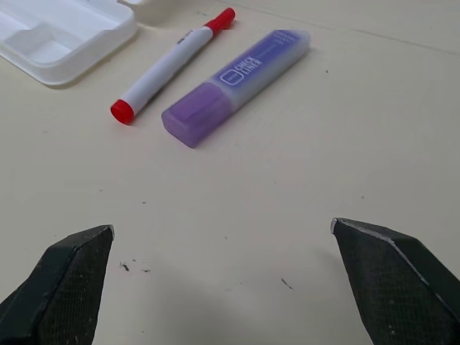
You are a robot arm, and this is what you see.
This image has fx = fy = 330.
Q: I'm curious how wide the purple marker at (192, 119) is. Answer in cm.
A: 2.4 centimeters, roughly.
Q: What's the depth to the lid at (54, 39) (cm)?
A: Somewhere near 24.5 centimeters.
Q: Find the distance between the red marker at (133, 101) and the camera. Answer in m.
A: Roughly 0.196 meters.
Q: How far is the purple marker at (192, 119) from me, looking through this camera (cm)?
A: It's 18.2 centimeters away.
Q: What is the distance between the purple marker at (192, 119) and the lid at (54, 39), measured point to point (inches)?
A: About 5.7 inches apart.
